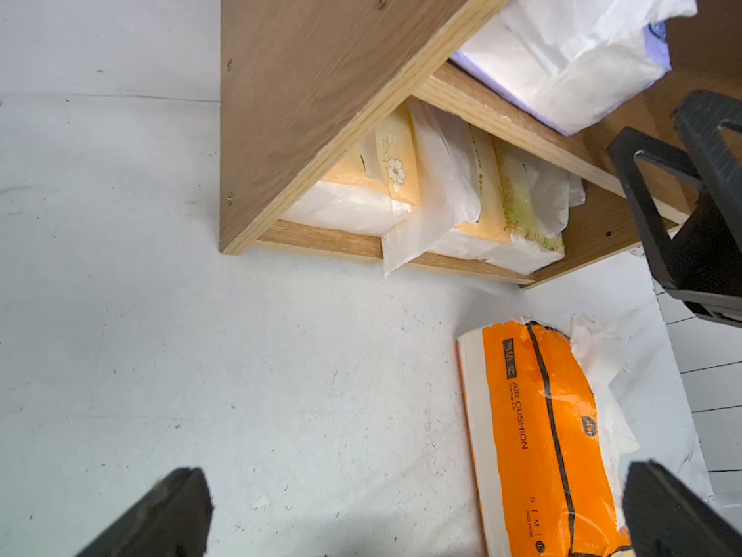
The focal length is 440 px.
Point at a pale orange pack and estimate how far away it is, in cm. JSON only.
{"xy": [547, 502], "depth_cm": 28.5}
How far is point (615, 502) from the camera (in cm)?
29.8
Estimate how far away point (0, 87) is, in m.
0.218
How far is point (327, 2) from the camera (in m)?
0.197
